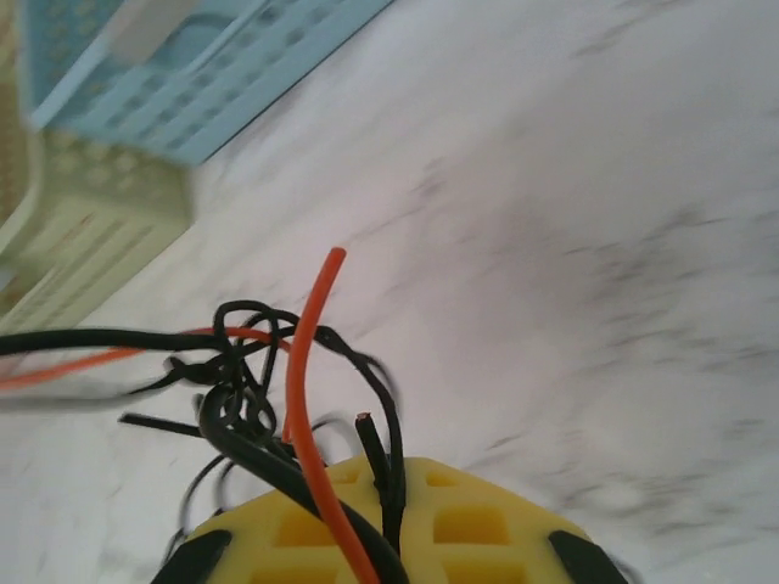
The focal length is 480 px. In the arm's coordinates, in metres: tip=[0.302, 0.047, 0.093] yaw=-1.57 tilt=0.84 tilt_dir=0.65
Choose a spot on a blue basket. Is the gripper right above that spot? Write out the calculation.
Blue basket: pixel (163, 78)
Where the gripper would land: (530, 439)
Error right in the picture ≈ -0.130 m
Error up in the picture ≈ 0.148 m
Picture right, in the arm's axes = (cos(yaw), sin(yaw)) = (cos(-1.57), sin(-1.57)) = (0.001, -1.000)
Picture up, in the arm's axes = (-sin(yaw), cos(yaw)) = (1.000, 0.001)
Move = error right × picture right + error up × picture up = -0.130 × (0.001, -1.000) + 0.148 × (1.000, 0.001) = (0.148, 0.130) m
New position = tip + move = (0.302, 0.047) + (0.148, 0.130) = (0.450, 0.177) m
Distance to move = √(0.148² + 0.130²) = 0.197 m
Lined up (within 0.02 m)? 0.197 ≥ 0.02, so no
